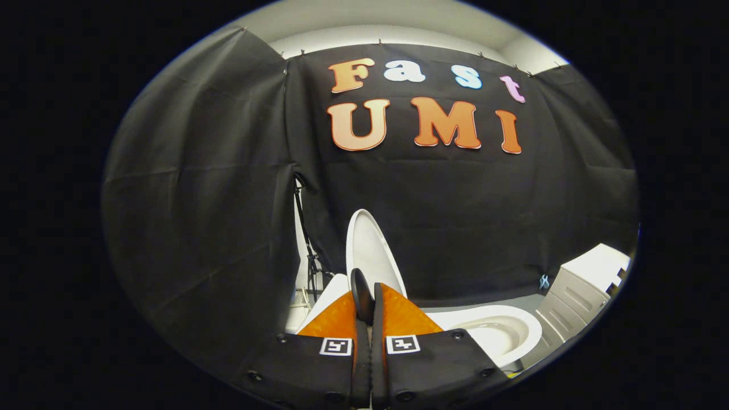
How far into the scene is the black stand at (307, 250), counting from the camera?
Estimated at 120.0 centimetres.

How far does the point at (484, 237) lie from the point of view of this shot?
It's about 97.6 centimetres away.

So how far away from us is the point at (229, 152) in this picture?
Depth: 58.9 centimetres.

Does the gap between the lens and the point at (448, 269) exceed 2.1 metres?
no

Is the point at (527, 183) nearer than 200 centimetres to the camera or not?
yes

